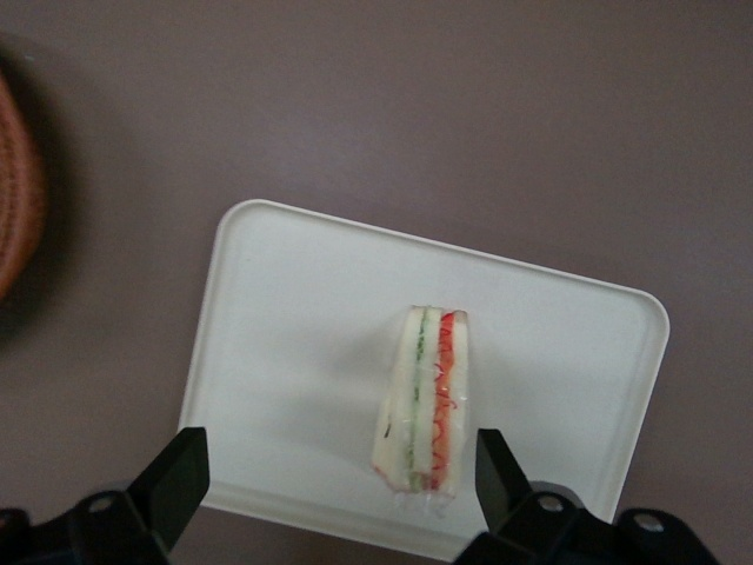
closest to claw, the sandwich near (425, 412) or the tray near (295, 353): the sandwich
